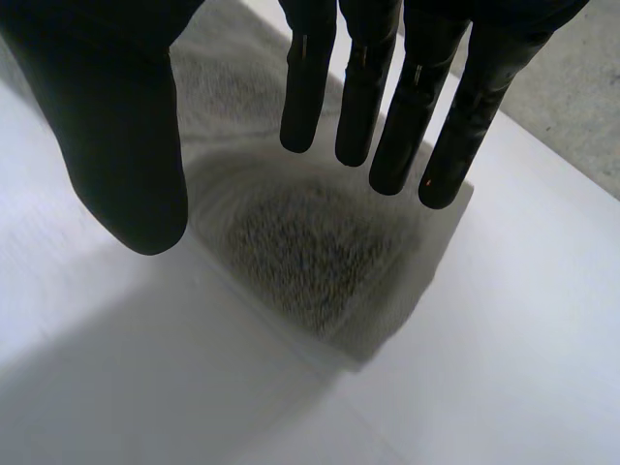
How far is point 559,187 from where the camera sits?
0.450 m

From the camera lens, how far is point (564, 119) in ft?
1.677

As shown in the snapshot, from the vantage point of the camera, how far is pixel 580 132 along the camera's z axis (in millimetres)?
507

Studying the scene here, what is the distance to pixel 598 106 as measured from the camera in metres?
0.487

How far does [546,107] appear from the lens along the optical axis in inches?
20.34

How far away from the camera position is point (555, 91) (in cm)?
50.5

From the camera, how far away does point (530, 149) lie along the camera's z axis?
0.487 m

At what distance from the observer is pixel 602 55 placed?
1.527 feet
